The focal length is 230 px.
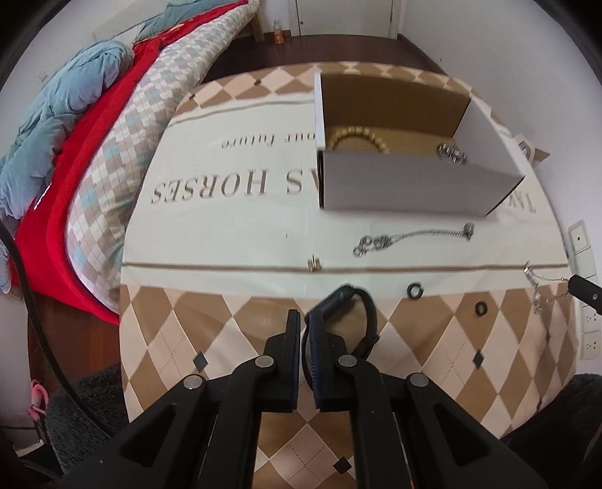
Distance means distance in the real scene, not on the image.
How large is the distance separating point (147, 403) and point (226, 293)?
14.3 cm

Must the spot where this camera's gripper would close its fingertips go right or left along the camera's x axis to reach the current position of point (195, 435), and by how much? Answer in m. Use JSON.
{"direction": "left", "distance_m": 0.032}

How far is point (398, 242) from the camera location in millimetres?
182

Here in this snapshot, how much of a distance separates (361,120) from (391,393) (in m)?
0.256

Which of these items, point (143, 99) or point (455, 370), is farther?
point (143, 99)

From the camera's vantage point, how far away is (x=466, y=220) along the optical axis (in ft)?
0.601

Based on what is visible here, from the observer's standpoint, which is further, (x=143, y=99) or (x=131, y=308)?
(x=143, y=99)

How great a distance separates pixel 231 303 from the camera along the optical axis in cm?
17.6

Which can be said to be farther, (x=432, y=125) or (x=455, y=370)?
(x=432, y=125)

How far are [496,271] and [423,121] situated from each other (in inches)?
7.17

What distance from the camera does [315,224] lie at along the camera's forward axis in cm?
19.3

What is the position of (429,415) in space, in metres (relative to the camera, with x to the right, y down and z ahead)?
(0.038, 0.048, 0.049)

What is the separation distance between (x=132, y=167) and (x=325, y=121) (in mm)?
306

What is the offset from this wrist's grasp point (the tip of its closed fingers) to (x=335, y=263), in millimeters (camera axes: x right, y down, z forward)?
(26, -28, 50)

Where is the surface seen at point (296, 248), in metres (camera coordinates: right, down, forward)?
(-0.005, -0.005, 0.187)

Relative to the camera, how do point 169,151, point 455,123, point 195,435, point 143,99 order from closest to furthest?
point 195,435 → point 455,123 → point 169,151 → point 143,99

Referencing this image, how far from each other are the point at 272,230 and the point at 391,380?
15.2 cm

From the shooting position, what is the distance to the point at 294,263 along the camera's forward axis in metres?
0.183

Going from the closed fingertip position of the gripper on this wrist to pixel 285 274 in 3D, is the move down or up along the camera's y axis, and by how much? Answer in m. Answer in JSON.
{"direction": "up", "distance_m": 0.020}

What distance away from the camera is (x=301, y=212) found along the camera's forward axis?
0.649 feet

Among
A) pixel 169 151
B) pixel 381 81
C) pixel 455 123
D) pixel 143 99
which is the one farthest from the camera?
pixel 143 99

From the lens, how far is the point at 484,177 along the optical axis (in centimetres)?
12.9

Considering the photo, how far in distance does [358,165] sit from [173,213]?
186 millimetres

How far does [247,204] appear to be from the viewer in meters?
0.206

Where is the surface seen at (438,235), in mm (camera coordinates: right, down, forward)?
(122, -17, 181)

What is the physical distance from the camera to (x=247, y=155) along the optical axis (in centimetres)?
22.8

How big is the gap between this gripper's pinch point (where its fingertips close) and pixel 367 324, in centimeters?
6.1
